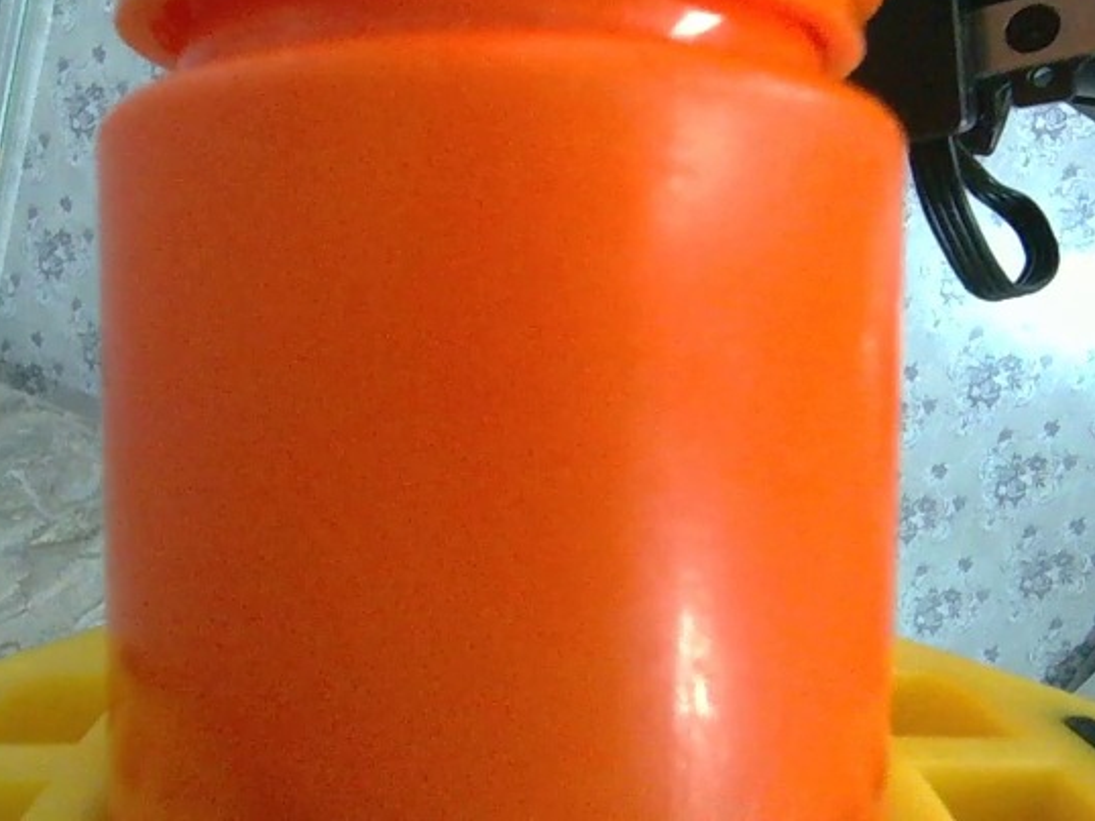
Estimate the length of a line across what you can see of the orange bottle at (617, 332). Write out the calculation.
Actual size ≈ 5.1 cm
Edges: (106, 332), (896, 332)
Size in the image = 896 - 106 = 790 px
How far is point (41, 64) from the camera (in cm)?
65.4
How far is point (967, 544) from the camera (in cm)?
59.7
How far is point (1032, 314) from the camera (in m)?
0.545
